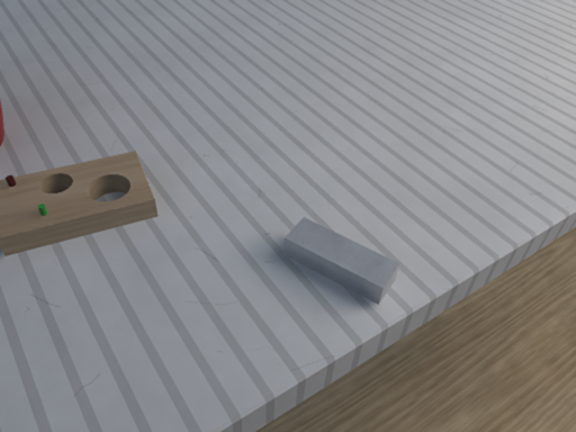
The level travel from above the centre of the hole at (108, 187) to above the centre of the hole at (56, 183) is 37 mm.
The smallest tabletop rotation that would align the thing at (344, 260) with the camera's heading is 59°.
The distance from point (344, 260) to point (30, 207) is 208 mm.
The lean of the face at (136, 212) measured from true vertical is 0°.
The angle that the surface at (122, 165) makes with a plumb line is 90°.
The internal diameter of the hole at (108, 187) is 29 mm.
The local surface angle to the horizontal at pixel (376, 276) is 1°.
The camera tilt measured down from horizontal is 44°.
